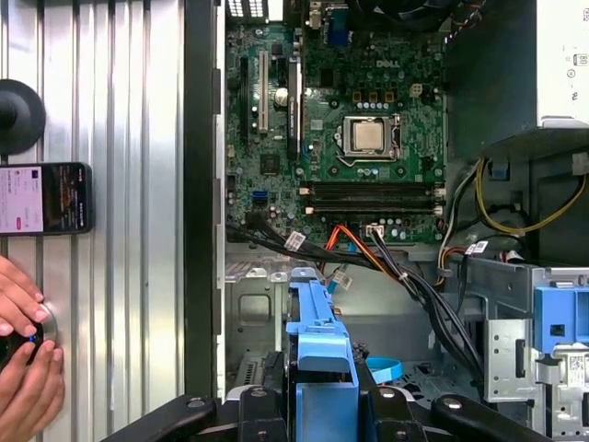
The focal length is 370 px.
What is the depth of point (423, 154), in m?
0.410
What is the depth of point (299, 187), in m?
0.403
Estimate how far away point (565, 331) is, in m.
0.258
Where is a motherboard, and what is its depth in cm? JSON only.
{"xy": [336, 142], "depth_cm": 40.4}
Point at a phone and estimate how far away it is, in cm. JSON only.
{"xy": [46, 197], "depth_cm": 39.8}
